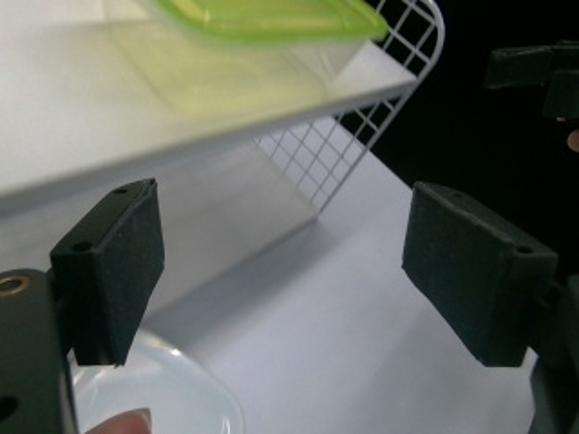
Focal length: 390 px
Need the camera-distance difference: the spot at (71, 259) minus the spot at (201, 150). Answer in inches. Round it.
-5 inches
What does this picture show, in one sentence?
It shows a gripper's two dark fingers in front of a white shelf that holds a green-lidded container, with a pale round dish below.
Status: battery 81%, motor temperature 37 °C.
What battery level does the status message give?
The battery level is 81%.
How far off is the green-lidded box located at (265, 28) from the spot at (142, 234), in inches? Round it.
5 inches
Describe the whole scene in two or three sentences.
A white shelf with a wire grid side stands over a pale surface, and a clear container with a bright green lid sits on top of it. Below the shelf, at the lower left, is part of a pale round dish with something pinkish at its edge. Two dark gripper fingers reach in from the left and right, and the background at the upper right is black.
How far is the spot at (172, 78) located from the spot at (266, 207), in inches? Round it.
10 inches
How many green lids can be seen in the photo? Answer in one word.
One
